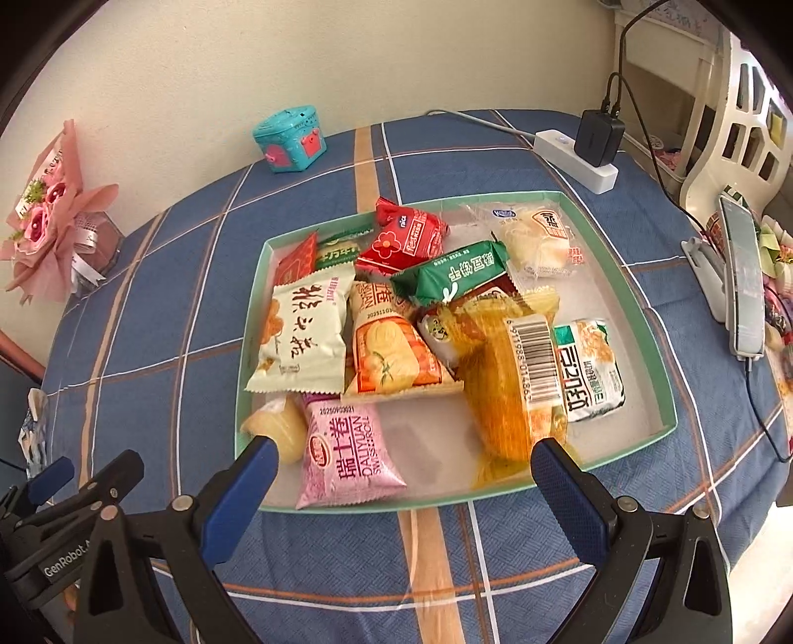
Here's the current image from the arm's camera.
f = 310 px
1. An arrow in the image starts at the pink swiss-roll pack at (x=347, y=451) and ends at the barcode. Ignoring vertical movement, which way does it point, right or left?
right
2. To wedge a folded napkin into the gap between the red pack at (x=404, y=241) and the jelly cup, which side of the jelly cup should it go against, from the camera's view: left or right?
right
3. If the jelly cup were exchanged with the green pack at (x=456, y=270), would the jelly cup have to travel leftward in the camera's view?
no
4. Would a coin placed midway between the barcode and the pink swiss-roll pack at (x=347, y=451) be on the right of the pink swiss-roll pack at (x=347, y=451) in the photo?
yes
5. Reading the image line by line, starting at the top like a page of text, which of the red pack at (x=404, y=241) or the jelly cup comes earlier?
the red pack
